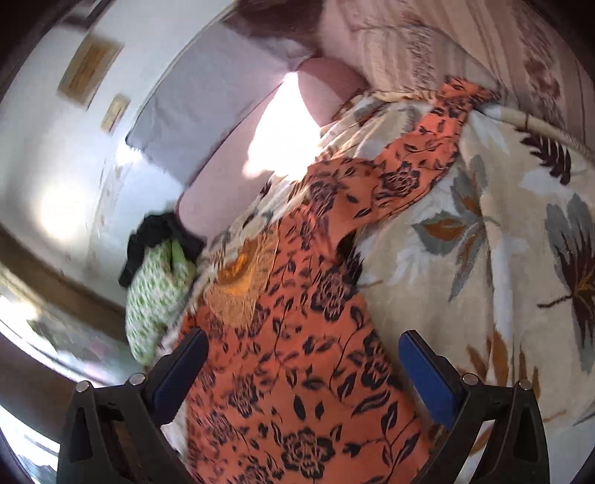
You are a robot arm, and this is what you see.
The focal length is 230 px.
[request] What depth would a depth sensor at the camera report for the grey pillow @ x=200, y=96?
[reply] 0.542 m
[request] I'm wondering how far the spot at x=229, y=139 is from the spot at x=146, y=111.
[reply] 0.368 m
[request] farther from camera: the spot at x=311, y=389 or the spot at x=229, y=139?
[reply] the spot at x=229, y=139
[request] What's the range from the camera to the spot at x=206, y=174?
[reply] 0.650 m
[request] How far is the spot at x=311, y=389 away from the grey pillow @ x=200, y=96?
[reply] 0.816 m
